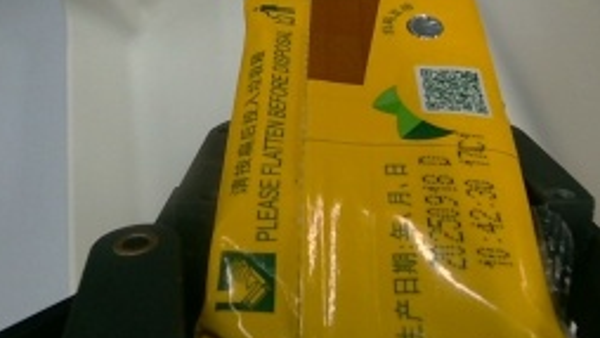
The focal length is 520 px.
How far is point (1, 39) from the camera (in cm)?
26.8
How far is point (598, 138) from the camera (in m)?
0.189
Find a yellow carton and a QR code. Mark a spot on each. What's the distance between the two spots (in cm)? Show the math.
Yellow carton: at (379, 322), depth ≈ 6.3 cm
QR code: at (452, 93), depth ≈ 8.3 cm
Offset across the image ≈ 3.3 cm
Depth offset = 8.3 − 6.3 = 2.0 cm
Total distance = √(offset across the image² + depth offset²) = √(3.3² + 2.0²) = 3.9 cm
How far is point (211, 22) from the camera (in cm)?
25.8
